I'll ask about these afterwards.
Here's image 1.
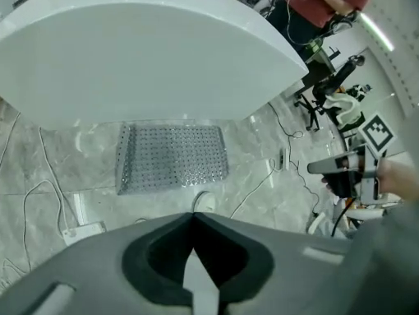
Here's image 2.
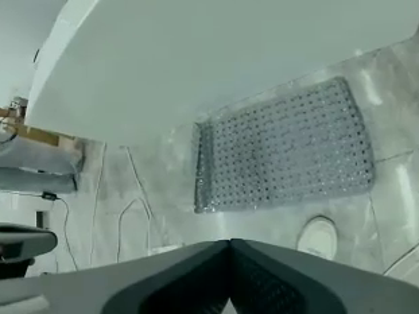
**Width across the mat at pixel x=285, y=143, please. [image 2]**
That'd be about 14.0 inches.

